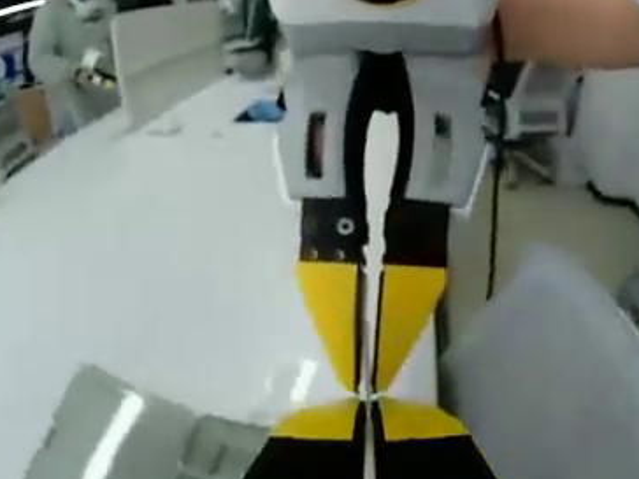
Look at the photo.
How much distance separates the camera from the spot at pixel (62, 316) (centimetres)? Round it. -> around 42 centimetres
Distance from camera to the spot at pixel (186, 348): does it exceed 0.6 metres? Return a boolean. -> false
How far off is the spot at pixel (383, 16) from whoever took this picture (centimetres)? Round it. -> around 11 centimetres
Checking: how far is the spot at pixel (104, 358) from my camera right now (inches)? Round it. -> around 14 inches
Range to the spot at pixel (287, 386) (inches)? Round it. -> around 13 inches
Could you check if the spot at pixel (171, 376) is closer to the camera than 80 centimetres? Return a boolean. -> true
